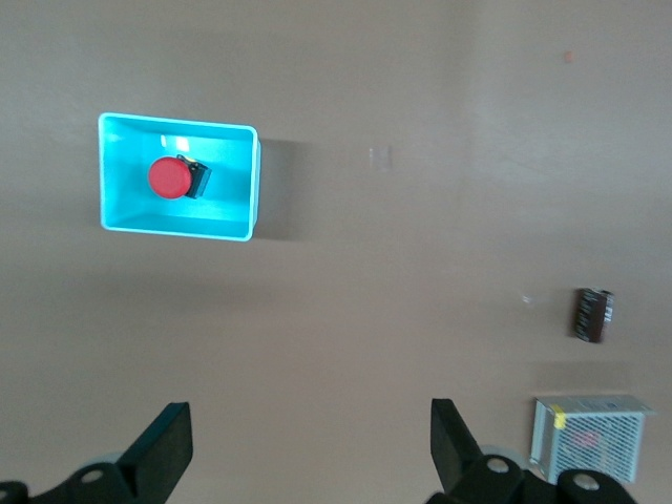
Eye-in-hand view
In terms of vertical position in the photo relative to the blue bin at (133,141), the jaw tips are further down.
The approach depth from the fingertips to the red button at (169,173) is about 21.9 cm.
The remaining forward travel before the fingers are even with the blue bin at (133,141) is 27.2 cm.
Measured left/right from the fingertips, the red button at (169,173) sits 14.6 cm to the left.
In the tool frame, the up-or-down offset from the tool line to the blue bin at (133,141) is 15.9 cm up.
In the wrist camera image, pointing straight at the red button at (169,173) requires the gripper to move up.
